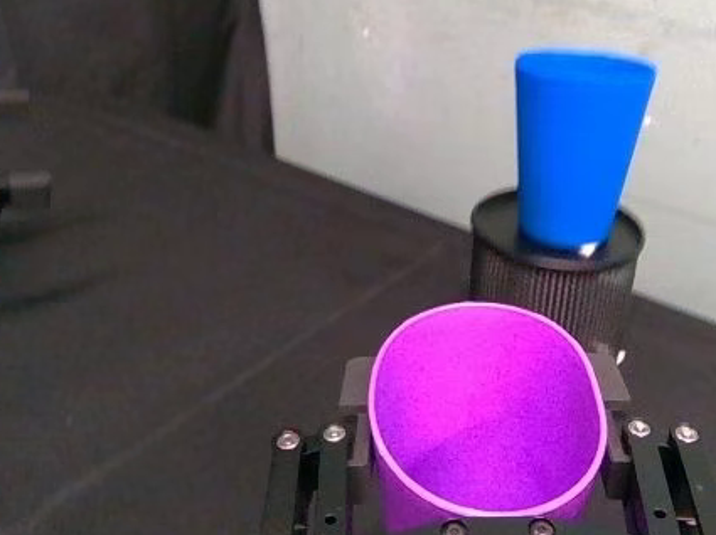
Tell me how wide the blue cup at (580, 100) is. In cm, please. 5.0 cm
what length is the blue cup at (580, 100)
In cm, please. 9.5 cm
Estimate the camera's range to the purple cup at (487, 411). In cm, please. 17.0 cm
